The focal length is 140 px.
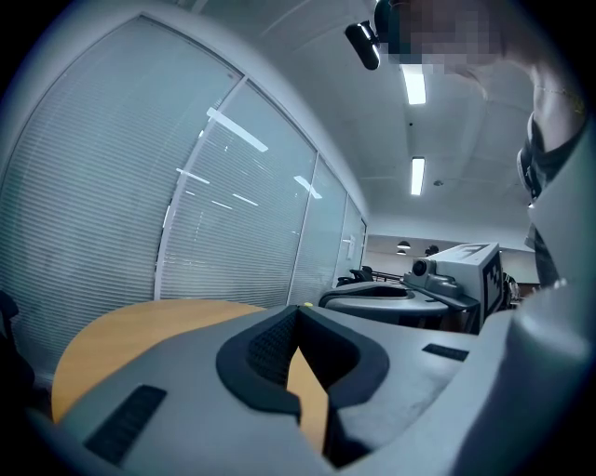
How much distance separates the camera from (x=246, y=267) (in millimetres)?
970

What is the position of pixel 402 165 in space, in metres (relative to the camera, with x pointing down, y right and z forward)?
(-1.604, 2.294, 2.435)

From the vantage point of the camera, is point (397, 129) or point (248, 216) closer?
point (248, 216)

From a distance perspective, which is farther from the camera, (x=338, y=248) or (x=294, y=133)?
(x=338, y=248)

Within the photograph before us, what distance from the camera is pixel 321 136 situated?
158.4cm

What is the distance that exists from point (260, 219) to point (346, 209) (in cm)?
184.2

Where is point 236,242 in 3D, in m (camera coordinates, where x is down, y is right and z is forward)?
(0.025, -0.407, 0.893)

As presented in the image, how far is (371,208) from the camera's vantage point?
13.119 ft

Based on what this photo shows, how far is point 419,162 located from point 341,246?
188.3 cm

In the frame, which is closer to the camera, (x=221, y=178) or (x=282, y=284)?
(x=221, y=178)

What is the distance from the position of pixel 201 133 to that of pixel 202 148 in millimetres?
93

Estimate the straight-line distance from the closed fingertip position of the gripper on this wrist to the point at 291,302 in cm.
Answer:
143.8

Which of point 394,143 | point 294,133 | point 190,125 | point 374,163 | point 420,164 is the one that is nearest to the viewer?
point 190,125

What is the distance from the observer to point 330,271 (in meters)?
2.052

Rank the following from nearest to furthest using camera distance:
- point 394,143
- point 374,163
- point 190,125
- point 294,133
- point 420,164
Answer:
point 190,125 < point 294,133 < point 420,164 < point 394,143 < point 374,163

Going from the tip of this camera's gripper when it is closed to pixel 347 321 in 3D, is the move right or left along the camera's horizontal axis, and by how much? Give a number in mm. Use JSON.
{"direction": "right", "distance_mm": 22}

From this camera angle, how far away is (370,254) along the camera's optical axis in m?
5.511

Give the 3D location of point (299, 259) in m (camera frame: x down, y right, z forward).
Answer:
(0.222, 0.022, 1.437)

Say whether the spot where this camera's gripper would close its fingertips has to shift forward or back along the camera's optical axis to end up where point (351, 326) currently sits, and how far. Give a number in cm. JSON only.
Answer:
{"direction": "back", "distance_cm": 4.3}

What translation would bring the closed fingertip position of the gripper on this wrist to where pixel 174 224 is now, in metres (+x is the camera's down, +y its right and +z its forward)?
(-0.125, -0.640, 0.479)

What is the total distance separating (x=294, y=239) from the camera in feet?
4.453

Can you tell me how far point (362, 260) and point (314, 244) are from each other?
2.828 m

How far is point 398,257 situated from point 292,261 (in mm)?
5529

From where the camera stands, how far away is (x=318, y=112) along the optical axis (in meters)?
1.487

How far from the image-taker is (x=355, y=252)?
3.062 m

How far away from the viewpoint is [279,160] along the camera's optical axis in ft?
3.629

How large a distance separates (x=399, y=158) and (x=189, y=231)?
355.9 cm
